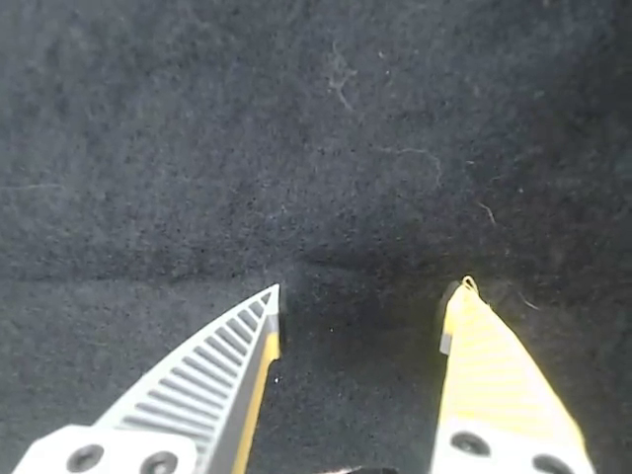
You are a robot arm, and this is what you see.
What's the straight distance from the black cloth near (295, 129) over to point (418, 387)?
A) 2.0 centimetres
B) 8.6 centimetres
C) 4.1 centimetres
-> B
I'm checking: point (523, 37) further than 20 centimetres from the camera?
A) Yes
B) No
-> B
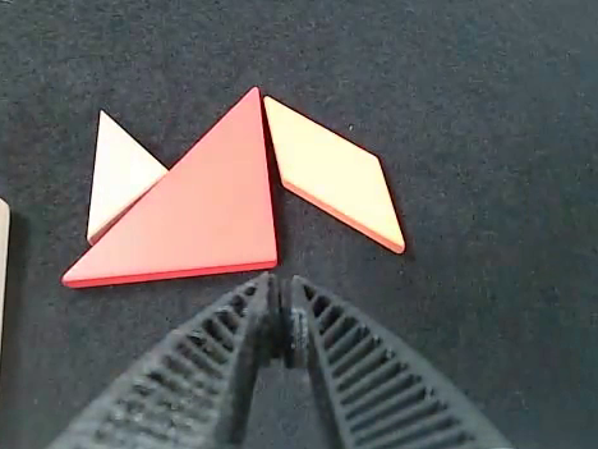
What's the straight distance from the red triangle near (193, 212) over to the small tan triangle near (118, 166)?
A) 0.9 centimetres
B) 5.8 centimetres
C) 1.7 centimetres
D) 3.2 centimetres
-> D
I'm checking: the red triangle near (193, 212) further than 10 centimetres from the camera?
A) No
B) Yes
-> B
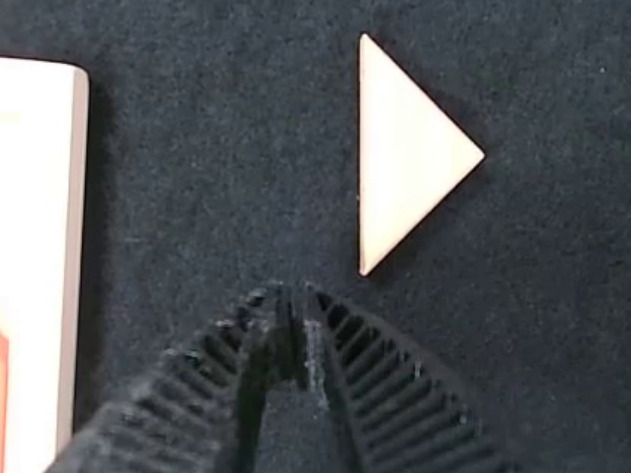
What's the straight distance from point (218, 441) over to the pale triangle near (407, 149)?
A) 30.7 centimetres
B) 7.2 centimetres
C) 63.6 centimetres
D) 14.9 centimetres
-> B
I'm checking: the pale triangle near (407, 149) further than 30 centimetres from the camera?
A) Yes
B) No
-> B
